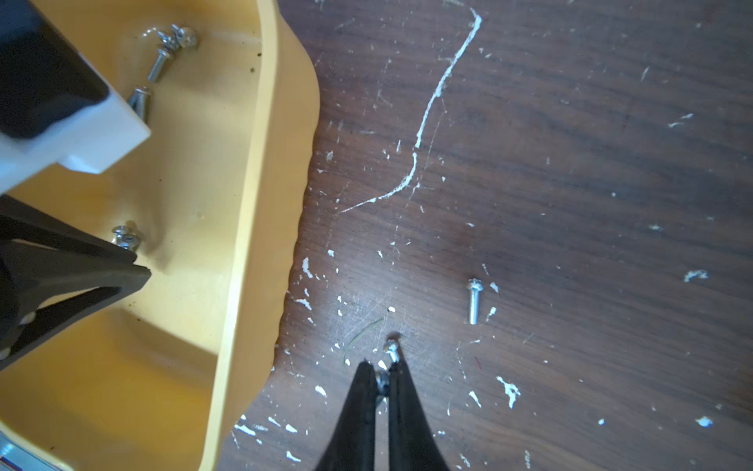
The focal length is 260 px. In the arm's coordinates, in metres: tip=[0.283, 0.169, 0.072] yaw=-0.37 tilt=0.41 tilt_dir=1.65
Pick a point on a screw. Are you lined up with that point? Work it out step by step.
Screw: pixel (393, 348)
Spot straight below the gripper: (398, 310)
Error right in the image ≈ -0.002 m
Error up in the image ≈ -0.021 m
Image right, in the arm's axes = (cos(yaw), sin(yaw)) = (cos(-0.37), sin(-0.37)) = (0.932, -0.362)
Image up, in the arm's axes = (-sin(yaw), cos(yaw)) = (0.362, 0.932)
Move = error right · image right + error up · image up = -0.002 · (0.932, -0.362) + (-0.021) · (0.362, 0.932) = (-0.009, -0.019) m
Goal = tip + move = (0.283, 0.169) + (-0.009, -0.019) = (0.274, 0.150) m
Distance to move = √((-0.009)² + (-0.019)²) = 0.021 m
Lined up (within 0.02 m)? 0.021 ≥ 0.02, so no
